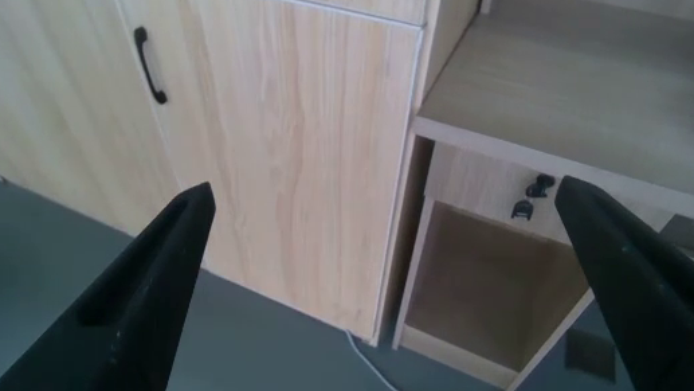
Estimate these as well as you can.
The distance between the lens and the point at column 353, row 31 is 51.1 cm.
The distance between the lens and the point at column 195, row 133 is 74.8 cm.
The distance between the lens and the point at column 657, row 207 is 50.1 cm.
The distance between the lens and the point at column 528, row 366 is 86.7 cm.
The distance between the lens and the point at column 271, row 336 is 107.6 cm.
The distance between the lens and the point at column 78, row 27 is 70.0 cm.
